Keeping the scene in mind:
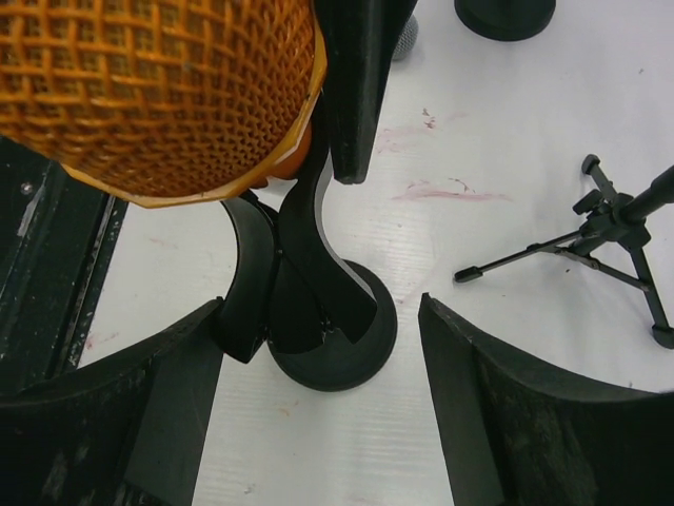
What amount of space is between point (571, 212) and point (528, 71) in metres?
0.167

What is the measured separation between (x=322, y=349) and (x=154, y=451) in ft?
0.817

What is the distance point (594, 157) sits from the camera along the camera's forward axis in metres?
0.380

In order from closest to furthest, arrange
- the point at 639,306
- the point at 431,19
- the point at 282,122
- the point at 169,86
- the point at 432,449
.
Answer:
the point at 169,86, the point at 282,122, the point at 432,449, the point at 639,306, the point at 431,19

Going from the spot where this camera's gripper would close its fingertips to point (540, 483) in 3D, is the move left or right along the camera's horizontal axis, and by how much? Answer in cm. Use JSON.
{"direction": "right", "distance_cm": 3.8}

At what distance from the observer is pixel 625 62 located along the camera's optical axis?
438 millimetres

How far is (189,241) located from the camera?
381 millimetres

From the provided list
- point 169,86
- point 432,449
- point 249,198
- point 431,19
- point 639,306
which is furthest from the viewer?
point 431,19

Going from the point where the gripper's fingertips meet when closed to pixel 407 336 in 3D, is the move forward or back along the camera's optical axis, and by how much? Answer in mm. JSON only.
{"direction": "forward", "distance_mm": 197}

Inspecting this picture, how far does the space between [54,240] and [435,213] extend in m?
0.358

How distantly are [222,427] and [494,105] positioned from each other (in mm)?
396

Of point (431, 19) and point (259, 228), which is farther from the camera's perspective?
point (431, 19)

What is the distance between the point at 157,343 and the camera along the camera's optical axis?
0.341ft

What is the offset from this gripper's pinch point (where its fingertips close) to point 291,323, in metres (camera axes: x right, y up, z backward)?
(-0.011, -0.004, 0.004)

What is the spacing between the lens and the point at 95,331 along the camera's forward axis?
35.6cm

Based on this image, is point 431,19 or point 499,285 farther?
point 431,19

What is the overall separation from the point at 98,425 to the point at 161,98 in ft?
0.185

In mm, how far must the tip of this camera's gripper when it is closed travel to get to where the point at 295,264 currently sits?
22

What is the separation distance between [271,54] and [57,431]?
0.071 m

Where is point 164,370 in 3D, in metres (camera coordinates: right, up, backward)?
(-0.041, -0.027, -0.097)

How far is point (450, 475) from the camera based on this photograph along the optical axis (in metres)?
0.115

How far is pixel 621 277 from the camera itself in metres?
0.323

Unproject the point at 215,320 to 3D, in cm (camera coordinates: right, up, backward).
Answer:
(-4.2, -2.2, -13.8)

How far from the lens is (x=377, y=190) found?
393 millimetres

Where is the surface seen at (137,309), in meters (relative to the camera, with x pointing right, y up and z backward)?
(-0.178, -0.048, -0.361)

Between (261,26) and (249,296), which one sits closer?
(261,26)

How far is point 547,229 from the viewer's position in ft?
1.232
